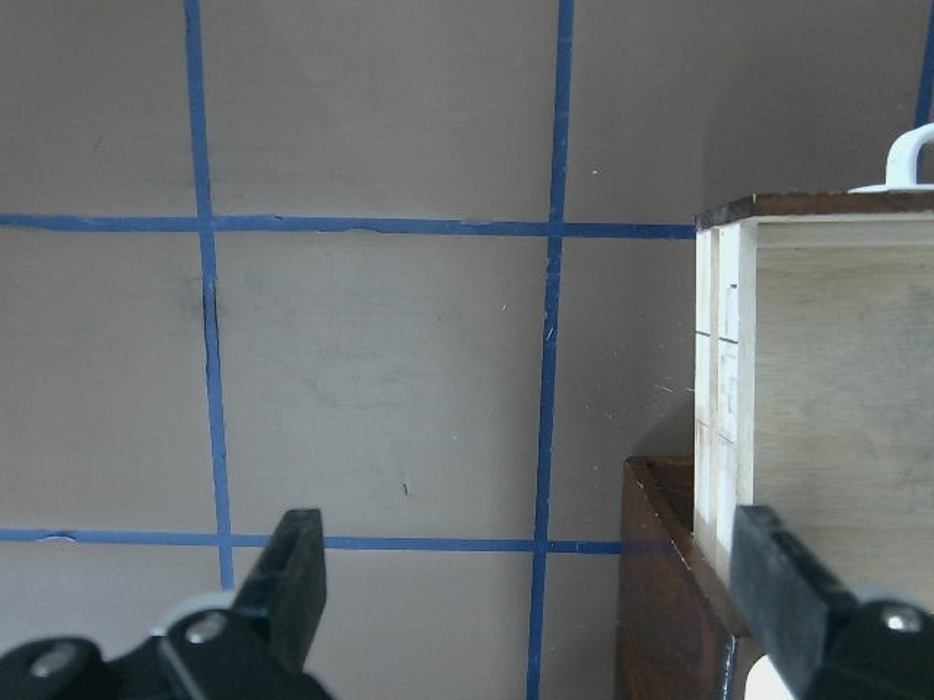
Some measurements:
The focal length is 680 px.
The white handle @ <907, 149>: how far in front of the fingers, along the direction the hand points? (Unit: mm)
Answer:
About 198 mm.
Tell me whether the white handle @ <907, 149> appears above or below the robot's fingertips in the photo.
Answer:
Above.
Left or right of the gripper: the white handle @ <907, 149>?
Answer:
Right.
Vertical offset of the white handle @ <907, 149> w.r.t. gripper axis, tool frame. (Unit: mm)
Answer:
Up: 98 mm.
